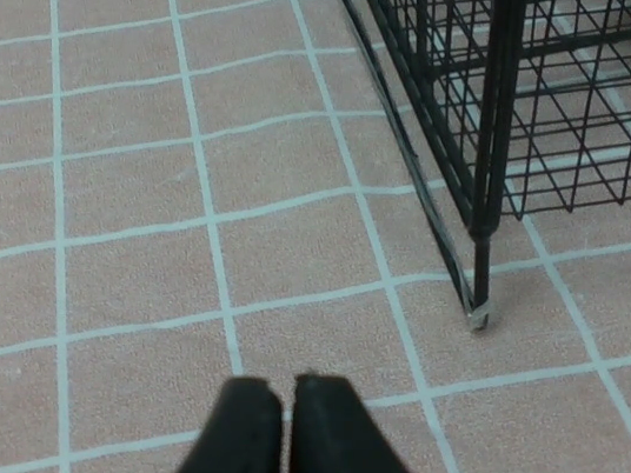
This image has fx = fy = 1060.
[request] Say which is more distant from the camera: the surface at 230,18 or the surface at 181,214.
(A) the surface at 181,214 (B) the surface at 230,18
[reply] (B) the surface at 230,18
[request] What distance separates the surface at 239,426 from the camera?
(A) 3.8 cm (B) 6.2 cm (C) 10.1 cm
[reply] (C) 10.1 cm
[request] Need depth of the surface at 596,28 from the camera.
(A) 40.5 cm (B) 23.8 cm
[reply] (A) 40.5 cm
